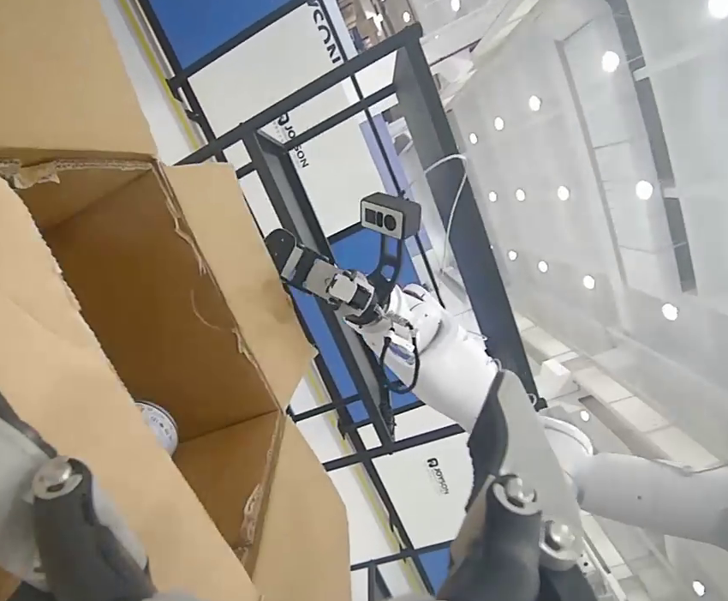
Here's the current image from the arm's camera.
Can you measure the box wall at pixel x=140, y=258 to the surface at x=252, y=242?
Roughly 4.6 inches.
Distance of the surface at x=687, y=248 from the lens?
Roughly 178.7 inches.
Give the depth of the box wall at pixel x=140, y=258 relative to the camera.
Roughly 12.2 inches.
Depth comparison between the surface at x=281, y=430 and the surface at x=19, y=141: which is farther?
The surface at x=281, y=430.
Let me know the depth of the surface at x=324, y=39.
Roughly 110.0 inches.
is the surface at x=250, y=77 behind the surface at x=45, y=126 depth-wise
Write 1 for yes and 0 for no.
1
distance from camera to the surface at x=252, y=242?
Roughly 15.8 inches.
What distance separates the surface at x=19, y=141 from the surface at x=687, y=248?
Roughly 217.6 inches.
